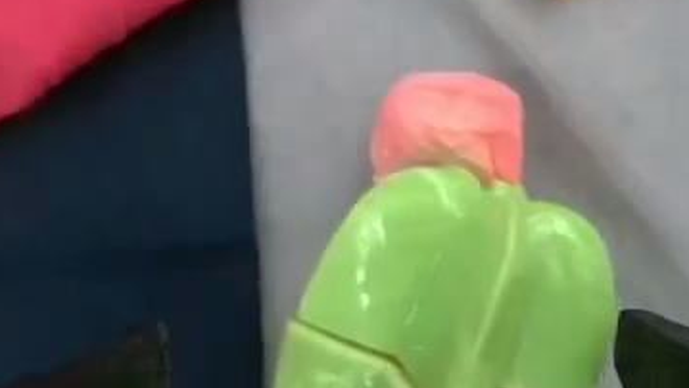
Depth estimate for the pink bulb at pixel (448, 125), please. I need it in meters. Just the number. 0.123
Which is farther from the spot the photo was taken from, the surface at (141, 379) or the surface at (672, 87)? surface at (672, 87)
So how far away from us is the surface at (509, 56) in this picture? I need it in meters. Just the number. 0.147
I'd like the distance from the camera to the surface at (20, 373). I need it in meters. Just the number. 0.139
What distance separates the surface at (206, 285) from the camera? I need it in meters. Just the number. 0.139
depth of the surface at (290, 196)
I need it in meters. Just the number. 0.144
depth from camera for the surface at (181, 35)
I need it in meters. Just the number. 0.150
